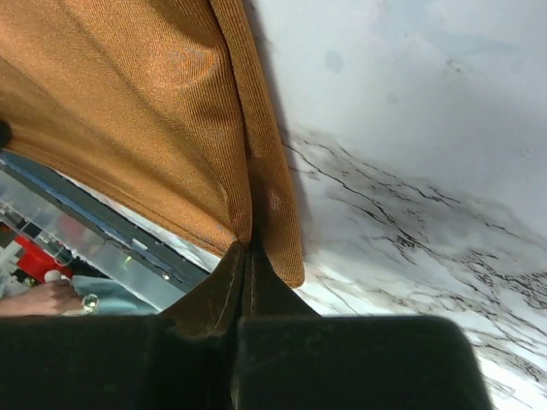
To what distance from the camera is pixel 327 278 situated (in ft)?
0.56

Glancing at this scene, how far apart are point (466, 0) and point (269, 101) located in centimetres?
4.7

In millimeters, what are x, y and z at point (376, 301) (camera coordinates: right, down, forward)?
(43, 41, 161)

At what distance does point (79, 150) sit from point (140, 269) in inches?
11.10

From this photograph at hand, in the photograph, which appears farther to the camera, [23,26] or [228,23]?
[23,26]

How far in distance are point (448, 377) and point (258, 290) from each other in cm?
6.6

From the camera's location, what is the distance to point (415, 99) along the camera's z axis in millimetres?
72

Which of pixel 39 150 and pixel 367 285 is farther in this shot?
pixel 39 150

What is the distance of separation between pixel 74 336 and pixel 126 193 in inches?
7.75

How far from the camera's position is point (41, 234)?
2.519ft

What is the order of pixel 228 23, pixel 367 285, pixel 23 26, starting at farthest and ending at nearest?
pixel 367 285 > pixel 23 26 > pixel 228 23

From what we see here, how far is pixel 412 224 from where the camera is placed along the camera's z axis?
0.342 ft

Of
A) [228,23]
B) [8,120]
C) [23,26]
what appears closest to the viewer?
[228,23]

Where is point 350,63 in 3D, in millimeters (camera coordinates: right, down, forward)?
(15, -27, 73)

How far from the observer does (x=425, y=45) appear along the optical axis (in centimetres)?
6.3

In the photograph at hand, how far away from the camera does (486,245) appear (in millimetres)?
96

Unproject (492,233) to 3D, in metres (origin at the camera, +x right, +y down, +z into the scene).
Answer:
(0.052, 0.007, 0.091)

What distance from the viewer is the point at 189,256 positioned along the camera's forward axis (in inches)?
10.85

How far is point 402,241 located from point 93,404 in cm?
10.0

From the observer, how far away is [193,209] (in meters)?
0.17

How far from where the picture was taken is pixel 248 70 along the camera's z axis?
0.08 meters

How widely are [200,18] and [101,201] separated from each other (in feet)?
0.82

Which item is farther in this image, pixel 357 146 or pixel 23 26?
pixel 23 26
